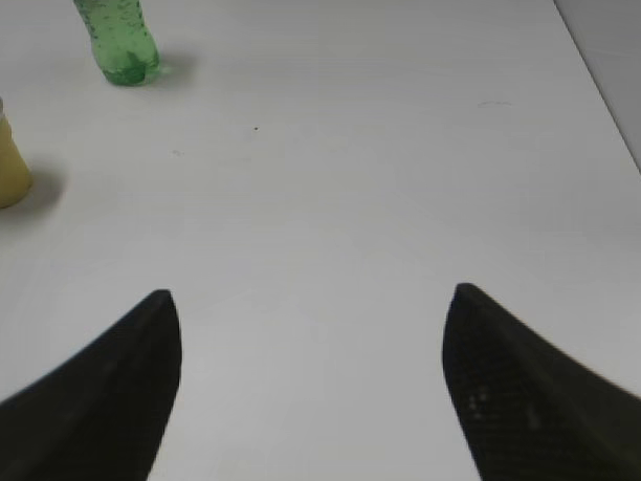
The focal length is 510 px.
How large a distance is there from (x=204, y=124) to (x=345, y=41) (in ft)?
0.604

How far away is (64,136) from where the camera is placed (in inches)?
18.41

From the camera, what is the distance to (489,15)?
0.570m

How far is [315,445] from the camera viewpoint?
32.1 centimetres

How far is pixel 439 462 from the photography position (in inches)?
12.41

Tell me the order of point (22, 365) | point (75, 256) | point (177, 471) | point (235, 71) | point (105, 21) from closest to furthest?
point (177, 471) < point (22, 365) < point (75, 256) < point (105, 21) < point (235, 71)

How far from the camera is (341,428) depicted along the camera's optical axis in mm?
326

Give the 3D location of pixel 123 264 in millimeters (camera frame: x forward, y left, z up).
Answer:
(393, 150, -18)

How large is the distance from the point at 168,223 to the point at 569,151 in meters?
0.351

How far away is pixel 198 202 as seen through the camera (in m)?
0.425

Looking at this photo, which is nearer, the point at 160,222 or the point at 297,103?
the point at 160,222

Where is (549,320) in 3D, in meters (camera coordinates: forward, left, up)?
(0.367, -0.161, -0.056)

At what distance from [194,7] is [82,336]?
0.400 meters

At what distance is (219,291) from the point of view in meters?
0.379

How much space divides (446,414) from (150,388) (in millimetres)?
269

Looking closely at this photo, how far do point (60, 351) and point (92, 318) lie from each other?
29 mm

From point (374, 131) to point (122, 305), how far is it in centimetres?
26.1

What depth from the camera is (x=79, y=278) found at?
0.386m

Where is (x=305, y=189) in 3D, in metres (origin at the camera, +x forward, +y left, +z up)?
(0.433, 0.013, 0.044)

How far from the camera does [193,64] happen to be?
526 millimetres

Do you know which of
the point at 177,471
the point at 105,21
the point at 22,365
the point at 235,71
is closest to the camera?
the point at 177,471

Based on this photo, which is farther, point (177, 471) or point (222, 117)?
point (222, 117)

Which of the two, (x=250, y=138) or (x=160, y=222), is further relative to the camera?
(x=250, y=138)
